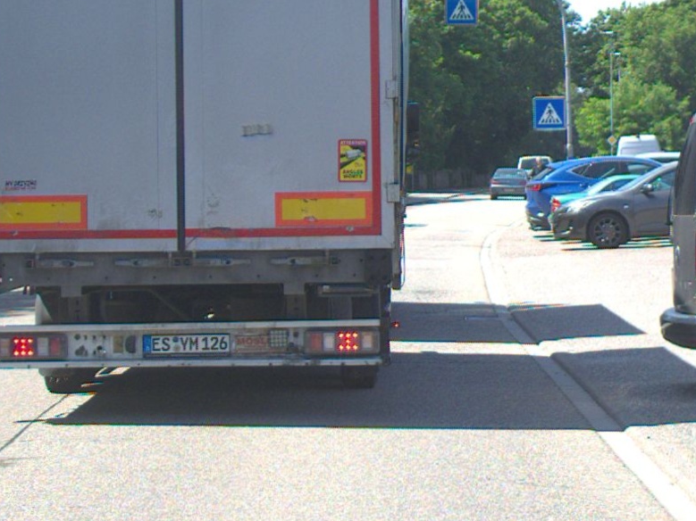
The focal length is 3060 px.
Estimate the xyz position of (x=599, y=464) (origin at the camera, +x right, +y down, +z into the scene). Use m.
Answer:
(1.25, 1.01, 15.33)

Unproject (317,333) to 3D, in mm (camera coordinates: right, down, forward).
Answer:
(-176, 417, 17688)

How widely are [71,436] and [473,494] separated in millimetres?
3644

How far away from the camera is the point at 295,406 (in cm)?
1878

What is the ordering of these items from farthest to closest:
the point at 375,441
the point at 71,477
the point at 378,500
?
the point at 375,441, the point at 71,477, the point at 378,500

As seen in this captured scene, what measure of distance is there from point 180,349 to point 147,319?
84.4 inches

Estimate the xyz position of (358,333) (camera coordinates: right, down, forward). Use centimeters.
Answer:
(6, 42, 1769)

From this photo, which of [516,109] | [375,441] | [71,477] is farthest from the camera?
[516,109]

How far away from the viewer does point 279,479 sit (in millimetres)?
14573

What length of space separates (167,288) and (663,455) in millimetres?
4327

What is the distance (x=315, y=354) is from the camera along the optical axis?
1772 cm

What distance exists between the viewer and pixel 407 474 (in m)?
14.8

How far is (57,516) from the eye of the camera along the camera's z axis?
12.9 meters

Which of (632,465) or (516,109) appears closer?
(632,465)

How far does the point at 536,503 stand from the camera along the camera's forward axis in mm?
13561

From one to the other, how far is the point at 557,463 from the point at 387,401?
3989 millimetres

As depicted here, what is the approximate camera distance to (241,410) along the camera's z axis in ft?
60.1

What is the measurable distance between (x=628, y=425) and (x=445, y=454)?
2.27 meters

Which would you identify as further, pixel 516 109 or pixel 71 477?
pixel 516 109

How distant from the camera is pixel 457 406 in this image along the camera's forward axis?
1891 cm

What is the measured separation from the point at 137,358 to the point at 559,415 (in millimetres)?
2562

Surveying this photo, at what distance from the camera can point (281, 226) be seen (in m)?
17.4
